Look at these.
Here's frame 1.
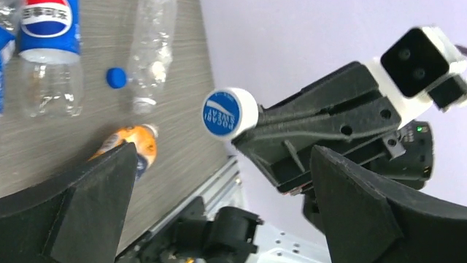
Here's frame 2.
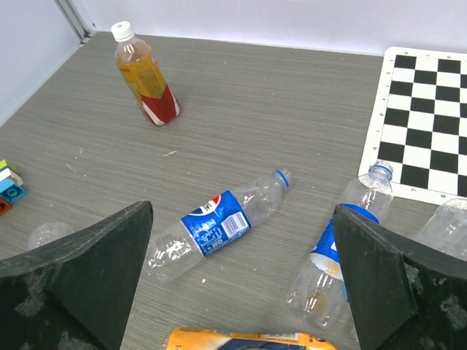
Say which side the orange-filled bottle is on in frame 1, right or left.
left

